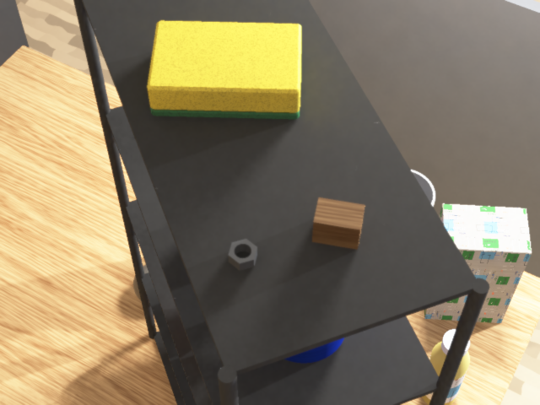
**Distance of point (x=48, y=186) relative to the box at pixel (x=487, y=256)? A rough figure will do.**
A string stretched from the box at pixel (x=487, y=256) to point (x=48, y=186) would measure 635 millimetres.

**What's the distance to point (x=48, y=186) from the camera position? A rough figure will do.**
Point (x=48, y=186) lies at roughly 1314 millimetres from the camera.

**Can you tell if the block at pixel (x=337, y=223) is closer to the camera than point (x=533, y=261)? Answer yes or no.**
yes

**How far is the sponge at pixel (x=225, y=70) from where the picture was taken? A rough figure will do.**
The camera depth at the sponge at pixel (x=225, y=70) is 614 millimetres.

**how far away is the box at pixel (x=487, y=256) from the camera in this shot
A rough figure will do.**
The range from the camera to the box at pixel (x=487, y=256) is 1058 millimetres.

